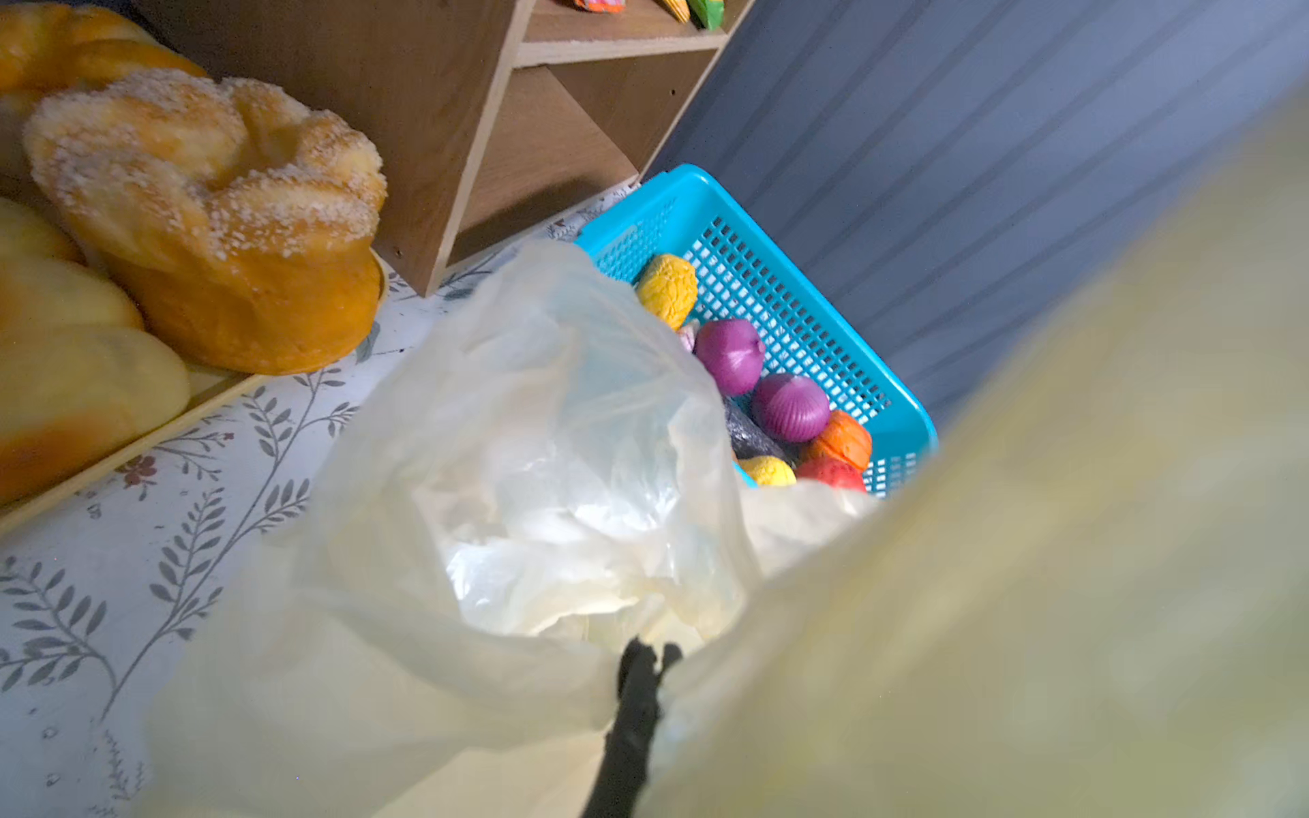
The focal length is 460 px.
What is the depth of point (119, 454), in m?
0.194
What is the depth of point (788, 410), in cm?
43.2
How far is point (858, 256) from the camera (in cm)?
59.1
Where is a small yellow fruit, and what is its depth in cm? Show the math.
Pixel: (665, 291)
Endpoints: (643, 271), (694, 304)
Span in pixels = √((694 − 643)² + (304 − 271)²) = 61 px
Real span ≈ 5.4 cm
Depth = focal length × real span ÷ span in pixels = 460 × 5.4 ÷ 61 = 40.7 cm
